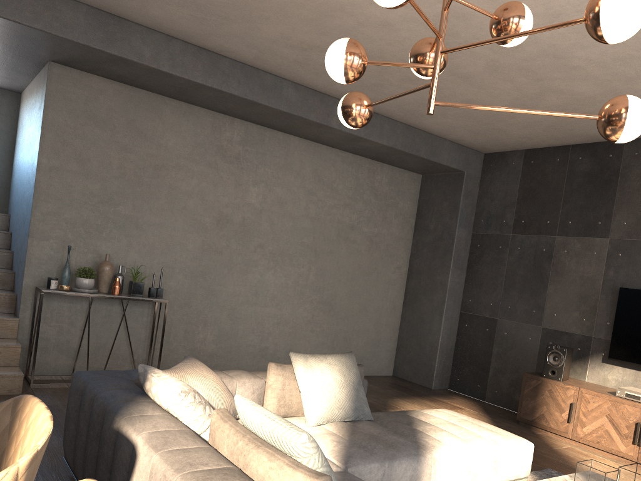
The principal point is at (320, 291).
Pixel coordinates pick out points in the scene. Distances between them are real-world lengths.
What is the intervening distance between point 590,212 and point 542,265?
29.9 inches

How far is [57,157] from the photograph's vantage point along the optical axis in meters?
4.86

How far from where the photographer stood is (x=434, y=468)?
3248 mm

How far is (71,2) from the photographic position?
13.5 ft

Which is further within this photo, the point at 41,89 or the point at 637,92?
the point at 41,89

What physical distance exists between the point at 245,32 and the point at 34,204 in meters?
2.33

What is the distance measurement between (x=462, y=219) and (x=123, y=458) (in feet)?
18.4

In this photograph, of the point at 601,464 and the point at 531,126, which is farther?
the point at 531,126

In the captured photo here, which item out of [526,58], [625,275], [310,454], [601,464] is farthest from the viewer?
[625,275]

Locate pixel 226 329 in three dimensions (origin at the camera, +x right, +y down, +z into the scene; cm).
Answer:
(-102, 42, 603)

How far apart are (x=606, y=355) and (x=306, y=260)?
3.36 m

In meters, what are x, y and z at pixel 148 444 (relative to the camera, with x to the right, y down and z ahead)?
(-0.66, 0.59, 2.11)

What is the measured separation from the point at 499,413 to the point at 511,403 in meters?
0.33

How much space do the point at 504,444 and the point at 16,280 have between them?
175 inches

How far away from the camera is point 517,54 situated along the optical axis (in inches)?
158

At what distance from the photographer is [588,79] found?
4.27 metres

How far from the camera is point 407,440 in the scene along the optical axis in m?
3.34

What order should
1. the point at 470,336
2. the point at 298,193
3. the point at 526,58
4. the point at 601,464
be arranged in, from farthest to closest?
1. the point at 470,336
2. the point at 298,193
3. the point at 526,58
4. the point at 601,464

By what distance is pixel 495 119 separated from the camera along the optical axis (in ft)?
18.3

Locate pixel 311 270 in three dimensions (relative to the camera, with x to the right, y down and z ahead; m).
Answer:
(-0.11, -0.25, 6.59)

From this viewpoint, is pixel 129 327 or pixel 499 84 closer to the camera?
pixel 499 84

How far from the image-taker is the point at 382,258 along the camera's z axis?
23.7ft

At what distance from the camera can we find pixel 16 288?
5.09 metres
